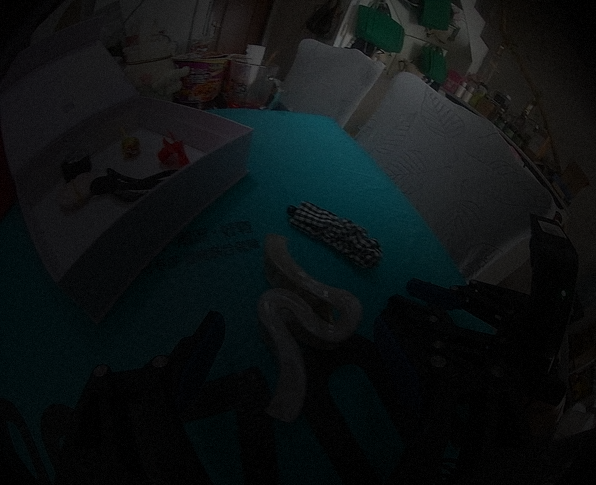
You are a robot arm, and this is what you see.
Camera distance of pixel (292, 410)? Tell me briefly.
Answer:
Its depth is about 0.099 m.
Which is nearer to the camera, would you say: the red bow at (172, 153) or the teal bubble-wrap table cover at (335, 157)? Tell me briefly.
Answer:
The red bow is the nearer one.
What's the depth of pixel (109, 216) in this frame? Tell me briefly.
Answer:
Roughly 0.163 m.
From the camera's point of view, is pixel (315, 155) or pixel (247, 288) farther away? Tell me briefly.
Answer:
Pixel (315, 155) is farther.
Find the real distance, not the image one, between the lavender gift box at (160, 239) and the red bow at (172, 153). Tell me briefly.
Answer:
Estimated: 0.112 m.
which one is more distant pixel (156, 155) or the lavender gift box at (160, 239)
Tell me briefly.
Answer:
Looks like pixel (156, 155).
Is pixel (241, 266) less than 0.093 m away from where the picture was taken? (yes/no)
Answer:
no
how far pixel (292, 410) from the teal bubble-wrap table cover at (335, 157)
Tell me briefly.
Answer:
Around 0.314 m, point to point.
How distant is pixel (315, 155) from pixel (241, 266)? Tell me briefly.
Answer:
About 0.204 m, straight-line.
